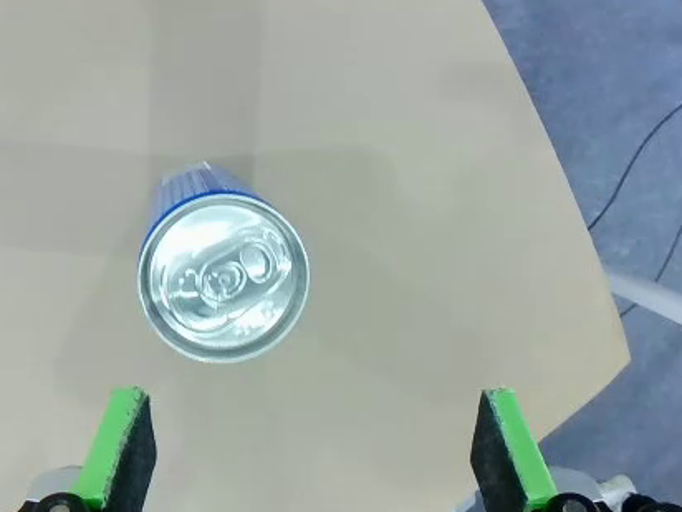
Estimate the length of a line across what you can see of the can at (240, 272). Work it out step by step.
Real size ≈ 5.2 cm
Edges: (142, 244), (306, 291)
Size in the image = sqrt((306 - 142)^2 + (291 - 244)^2) = 171 px
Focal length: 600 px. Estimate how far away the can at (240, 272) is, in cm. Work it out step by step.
Distance from the camera = focal length * real size / size in the image = 600 * 5.2 / 171 = 18.2 cm
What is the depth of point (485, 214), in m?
0.341
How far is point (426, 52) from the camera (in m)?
0.310
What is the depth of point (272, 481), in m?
0.350
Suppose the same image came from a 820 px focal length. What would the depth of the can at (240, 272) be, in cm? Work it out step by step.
Distance from the camera = focal length * real size / size in the image = 820 * 5.2 / 171 = 24.9 cm
